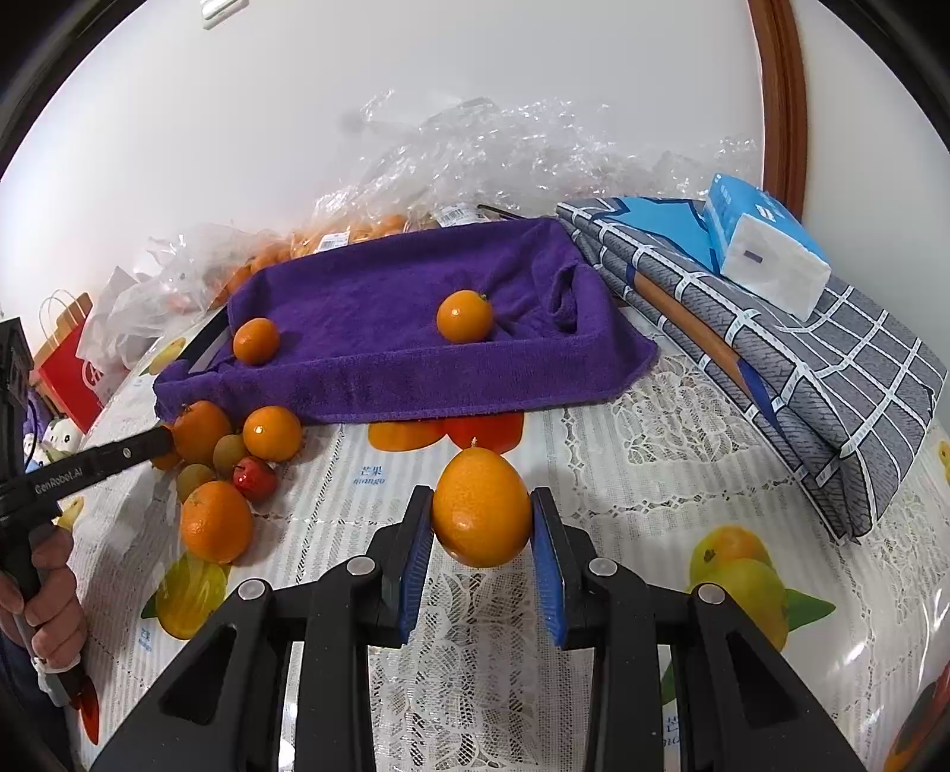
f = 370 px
Is the large orange seen at column 480, row 502's width bigger than 2 cm?
=> Yes
Let me check the distance from the purple towel seen at column 361, row 357 to the large orange seen at column 480, row 502. (Unit: cm) Roughly is fine.
=> 11
What's the depth of the large orange seen at column 480, row 502 in this frame? (Unit: cm) Roughly is fine.
=> 10
Depth reading at the purple towel seen at column 361, row 357? (Unit: cm) Roughly is fine.
=> 18
